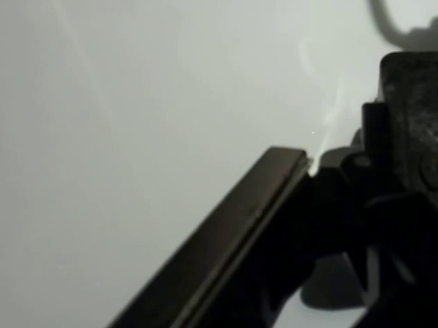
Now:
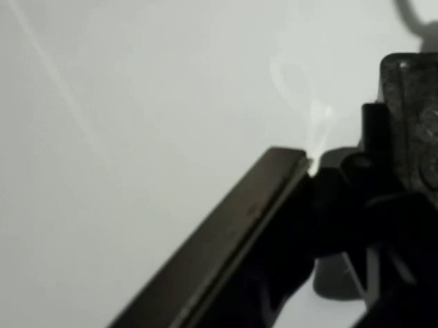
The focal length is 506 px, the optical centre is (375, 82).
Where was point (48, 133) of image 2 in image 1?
[136, 82]
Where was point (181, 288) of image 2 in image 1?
on the gripper
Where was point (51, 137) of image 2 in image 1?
[139, 86]
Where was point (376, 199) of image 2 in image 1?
on the gripper
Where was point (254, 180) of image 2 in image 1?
on the gripper
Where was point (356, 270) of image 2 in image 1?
on the gripper
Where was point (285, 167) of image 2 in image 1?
on the gripper
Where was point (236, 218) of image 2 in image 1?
on the gripper
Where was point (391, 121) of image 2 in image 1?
on the gripper
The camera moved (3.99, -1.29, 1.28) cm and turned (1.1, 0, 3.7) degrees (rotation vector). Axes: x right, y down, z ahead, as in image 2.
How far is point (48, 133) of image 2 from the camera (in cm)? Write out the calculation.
Match in image 1: (136, 82)
Lens distortion: small
With the camera's turn undone = (136, 82) rotated by (-1.1, 0, -3.7) degrees = (137, 107)
Shift in x = 137 − 48 = 89 px
Pixels from centre = 137 − 375 = -238 px
Depth = (focal length × move right − pixels from centre × move ahead) ÷ shift = (506 × 3.99 − (-238) × 1.28) ÷ 89 = (2018.94 − (-304.64)) ÷ 89 = 2323.58 ÷ 89 = 26.1 cm
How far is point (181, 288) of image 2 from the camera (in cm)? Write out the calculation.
Match in image 1: it moves with the camera, so can't triangulate
Estimated depth ≈ 8.2 cm
